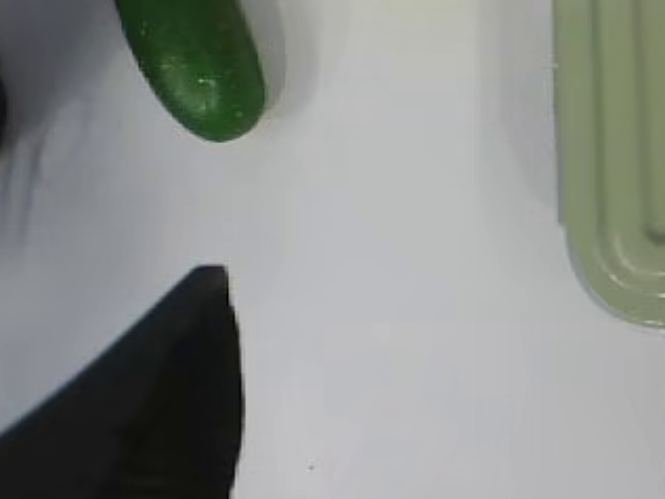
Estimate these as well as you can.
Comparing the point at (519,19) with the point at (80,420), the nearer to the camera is the point at (80,420).
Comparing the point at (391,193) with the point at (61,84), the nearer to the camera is the point at (391,193).
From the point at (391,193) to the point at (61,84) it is 157 millimeters.
